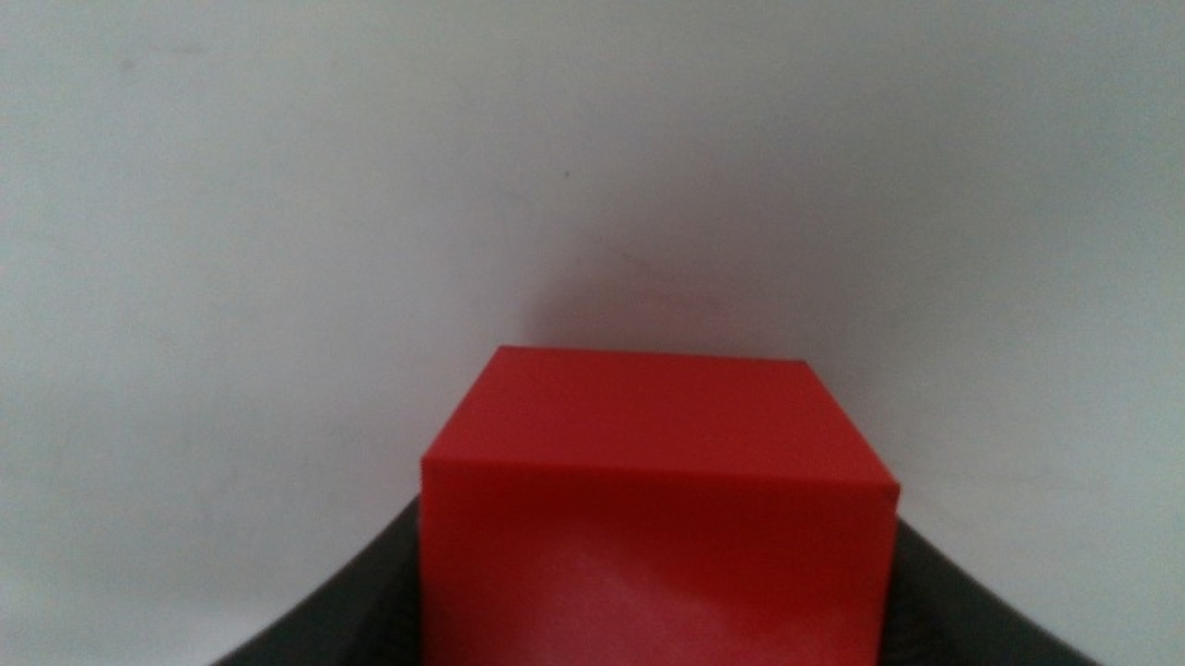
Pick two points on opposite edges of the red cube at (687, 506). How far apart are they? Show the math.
True span ~ 5.2 cm
Edges: (421, 506), (895, 506)
Span in pixels = 895 - 421 = 474 px
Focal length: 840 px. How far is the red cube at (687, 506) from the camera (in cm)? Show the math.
Depth = focal length * true span / span in pixels = 840 * 5.2 / 474 = 9.2 cm
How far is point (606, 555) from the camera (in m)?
0.091
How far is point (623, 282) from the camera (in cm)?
14.5
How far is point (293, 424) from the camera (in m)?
0.154
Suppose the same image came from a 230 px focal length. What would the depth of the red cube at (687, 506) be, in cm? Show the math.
Depth = focal length * true span / span in pixels = 230 * 5.2 / 474 = 2.5 cm
